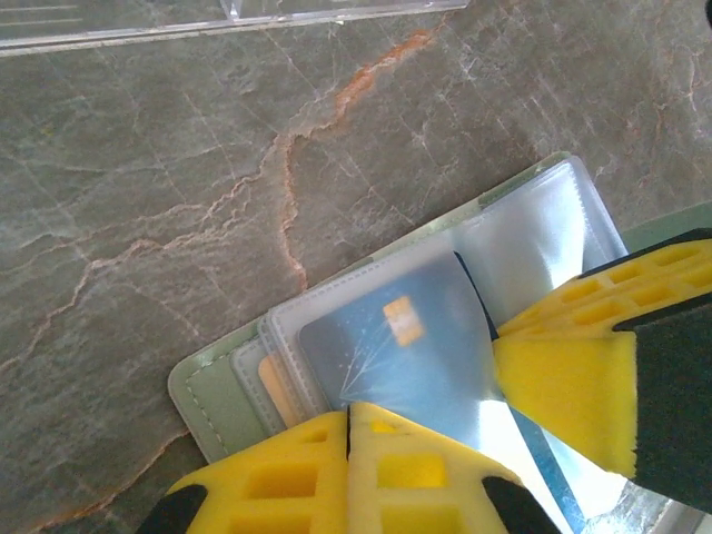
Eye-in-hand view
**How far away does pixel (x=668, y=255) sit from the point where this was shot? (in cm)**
Pixel (x=668, y=255) sits 11.7cm from the camera.

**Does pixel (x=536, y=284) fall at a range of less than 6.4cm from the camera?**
No

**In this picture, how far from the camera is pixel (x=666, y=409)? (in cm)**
Pixel (x=666, y=409) sits 8.9cm from the camera.

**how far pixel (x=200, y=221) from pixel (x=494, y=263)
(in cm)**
distance from pixel (x=200, y=221) to pixel (x=494, y=263) is roughly 8.6cm

